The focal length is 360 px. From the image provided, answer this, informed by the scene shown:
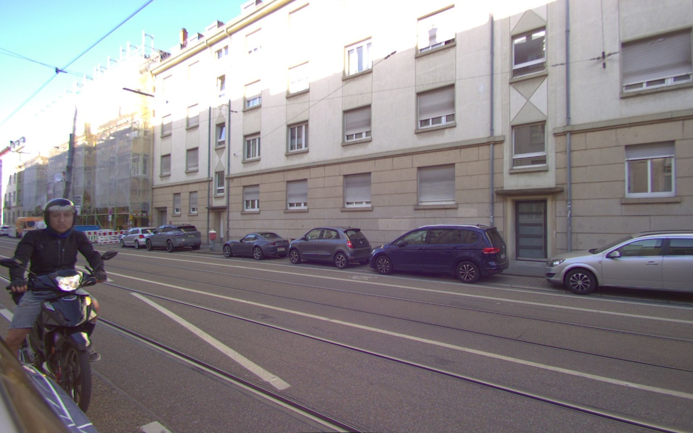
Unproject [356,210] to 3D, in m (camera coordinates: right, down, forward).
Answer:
(0.74, -0.25, 17.53)

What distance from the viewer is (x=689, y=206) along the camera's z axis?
10.4 meters

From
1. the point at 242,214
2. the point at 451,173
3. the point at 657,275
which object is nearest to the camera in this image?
the point at 657,275

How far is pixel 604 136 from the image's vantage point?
1160 centimetres

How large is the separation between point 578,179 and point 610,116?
2.10 meters

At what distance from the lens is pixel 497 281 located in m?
10.4

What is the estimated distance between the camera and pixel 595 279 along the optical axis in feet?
27.9

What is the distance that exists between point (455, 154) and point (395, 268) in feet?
19.0

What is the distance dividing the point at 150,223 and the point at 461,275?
2851cm

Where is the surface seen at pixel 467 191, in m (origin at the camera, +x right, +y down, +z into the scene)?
(5.03, -0.91, 14.28)

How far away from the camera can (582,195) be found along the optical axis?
39.2ft

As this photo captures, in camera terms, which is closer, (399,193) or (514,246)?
(514,246)

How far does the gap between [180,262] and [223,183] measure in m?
10.1

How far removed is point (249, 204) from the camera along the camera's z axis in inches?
935

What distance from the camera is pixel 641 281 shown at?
8.00 meters

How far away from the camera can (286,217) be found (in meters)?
20.7

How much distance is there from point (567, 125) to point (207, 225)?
2213 centimetres

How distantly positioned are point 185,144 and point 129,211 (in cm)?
752

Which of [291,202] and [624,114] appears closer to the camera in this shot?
[624,114]

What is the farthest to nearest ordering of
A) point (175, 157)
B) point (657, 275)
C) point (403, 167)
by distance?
point (175, 157) > point (403, 167) > point (657, 275)

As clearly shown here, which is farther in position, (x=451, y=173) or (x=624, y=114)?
(x=451, y=173)

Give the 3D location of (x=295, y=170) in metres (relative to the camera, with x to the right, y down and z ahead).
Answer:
(-2.62, -2.44, 20.39)

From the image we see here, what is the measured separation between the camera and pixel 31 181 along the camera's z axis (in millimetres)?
49839
